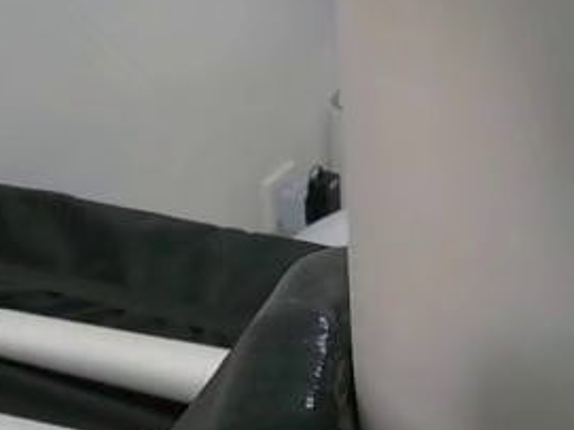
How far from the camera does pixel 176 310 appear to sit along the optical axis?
0.57 m

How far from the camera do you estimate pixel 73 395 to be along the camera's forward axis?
0.49m

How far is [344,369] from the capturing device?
0.224 feet

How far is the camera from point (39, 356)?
1.678ft

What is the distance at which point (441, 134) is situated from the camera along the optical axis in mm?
54

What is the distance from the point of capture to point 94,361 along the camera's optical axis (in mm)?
492

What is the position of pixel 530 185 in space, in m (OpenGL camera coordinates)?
(0.015, 0.002, -0.051)

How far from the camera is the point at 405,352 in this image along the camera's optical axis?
0.06m

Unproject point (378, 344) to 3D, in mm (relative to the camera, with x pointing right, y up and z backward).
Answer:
(7, -9, -63)

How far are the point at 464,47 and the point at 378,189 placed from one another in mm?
12

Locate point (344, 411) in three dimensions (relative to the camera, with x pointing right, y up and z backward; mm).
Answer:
(4, -15, -65)

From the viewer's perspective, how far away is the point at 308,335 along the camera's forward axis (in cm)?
7.1

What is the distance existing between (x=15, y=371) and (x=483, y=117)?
19.79 inches

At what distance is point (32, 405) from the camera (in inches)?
19.17
